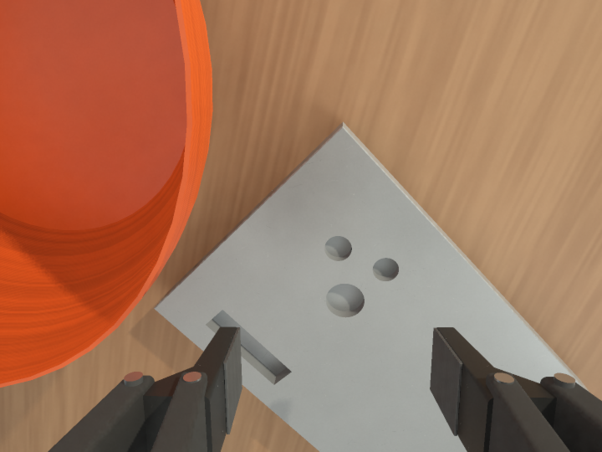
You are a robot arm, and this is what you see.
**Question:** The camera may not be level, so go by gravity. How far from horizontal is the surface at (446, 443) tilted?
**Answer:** 0 degrees

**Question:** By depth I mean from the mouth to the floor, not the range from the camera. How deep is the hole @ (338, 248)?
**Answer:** 0.5 centimetres

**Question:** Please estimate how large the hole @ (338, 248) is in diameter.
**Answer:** 1.2 centimetres

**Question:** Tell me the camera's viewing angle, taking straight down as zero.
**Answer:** 21 degrees

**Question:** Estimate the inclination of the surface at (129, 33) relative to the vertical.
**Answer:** 90 degrees

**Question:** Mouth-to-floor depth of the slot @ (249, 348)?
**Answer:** 0.7 centimetres

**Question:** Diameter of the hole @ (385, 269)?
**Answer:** 1.2 centimetres

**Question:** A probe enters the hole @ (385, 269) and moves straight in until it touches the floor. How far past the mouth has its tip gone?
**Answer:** 0.5 centimetres

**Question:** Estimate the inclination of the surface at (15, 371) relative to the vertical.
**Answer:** 4 degrees

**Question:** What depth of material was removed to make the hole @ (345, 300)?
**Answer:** 0.5 centimetres

